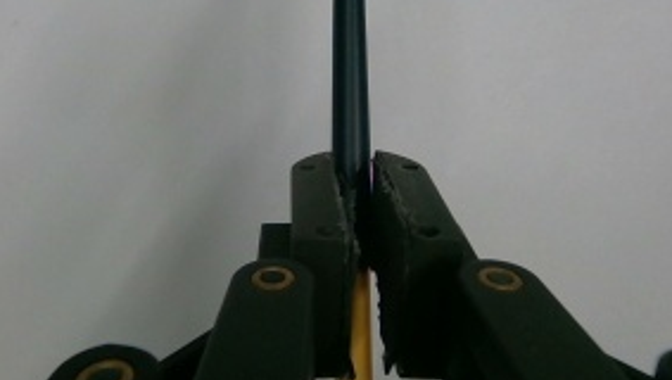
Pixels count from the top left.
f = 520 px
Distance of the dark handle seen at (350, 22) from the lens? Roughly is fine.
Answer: 91 mm
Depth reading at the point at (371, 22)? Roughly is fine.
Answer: 178 mm
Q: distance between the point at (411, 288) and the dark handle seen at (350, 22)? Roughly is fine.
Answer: 47 mm
